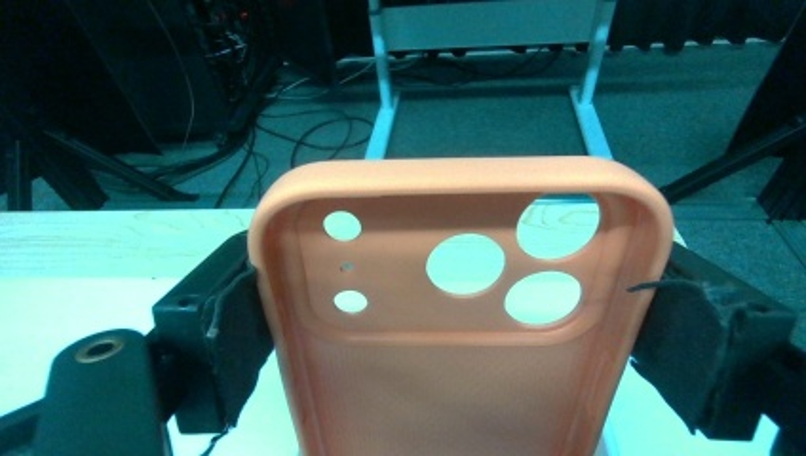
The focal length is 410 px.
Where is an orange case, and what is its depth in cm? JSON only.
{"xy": [421, 375], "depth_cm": 9.6}
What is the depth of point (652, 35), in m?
1.85
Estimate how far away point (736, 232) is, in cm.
112.5
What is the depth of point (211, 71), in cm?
140.3
